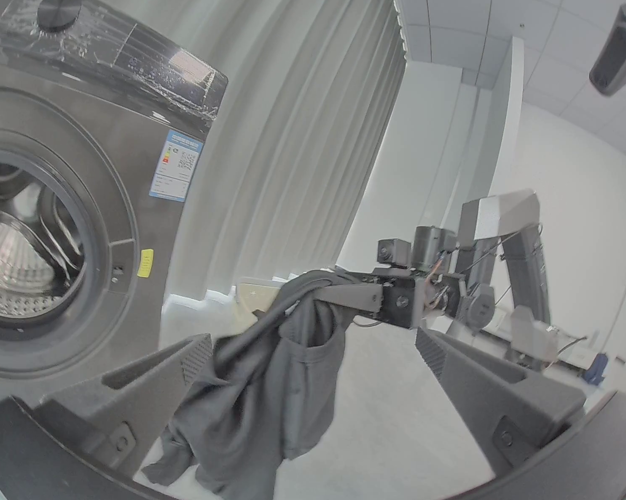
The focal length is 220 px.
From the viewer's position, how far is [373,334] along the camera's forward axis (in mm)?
1456

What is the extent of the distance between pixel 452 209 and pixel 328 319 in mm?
2637

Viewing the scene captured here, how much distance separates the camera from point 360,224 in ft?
8.387

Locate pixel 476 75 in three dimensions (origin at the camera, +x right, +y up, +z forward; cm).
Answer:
(204.8, 208.5, 178.2)

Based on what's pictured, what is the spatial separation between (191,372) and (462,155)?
9.613 feet

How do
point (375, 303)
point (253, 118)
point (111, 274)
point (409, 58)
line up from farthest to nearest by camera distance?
point (409, 58) > point (253, 118) > point (111, 274) > point (375, 303)

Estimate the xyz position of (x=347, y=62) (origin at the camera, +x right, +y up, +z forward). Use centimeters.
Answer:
(24.4, 127.3, 116.0)

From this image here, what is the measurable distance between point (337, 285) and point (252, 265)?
1.208 meters

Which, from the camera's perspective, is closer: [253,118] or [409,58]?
[253,118]

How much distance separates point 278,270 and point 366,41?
1920mm

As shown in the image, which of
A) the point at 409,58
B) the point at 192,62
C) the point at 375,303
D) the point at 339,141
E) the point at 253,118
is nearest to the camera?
the point at 375,303

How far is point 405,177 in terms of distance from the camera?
232.3 cm

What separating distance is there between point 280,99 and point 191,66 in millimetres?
847

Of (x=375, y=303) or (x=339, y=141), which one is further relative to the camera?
(x=339, y=141)

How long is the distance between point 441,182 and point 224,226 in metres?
2.361

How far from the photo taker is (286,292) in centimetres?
19.9

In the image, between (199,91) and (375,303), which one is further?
(199,91)

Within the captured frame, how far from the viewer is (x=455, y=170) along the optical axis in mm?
2149

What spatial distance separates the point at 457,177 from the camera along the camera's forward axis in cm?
216.1

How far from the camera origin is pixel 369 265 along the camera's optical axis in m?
2.550

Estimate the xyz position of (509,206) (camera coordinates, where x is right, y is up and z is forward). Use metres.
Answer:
(0.281, 0.055, 0.242)

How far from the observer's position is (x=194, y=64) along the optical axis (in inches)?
9.57

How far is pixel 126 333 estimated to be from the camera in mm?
337
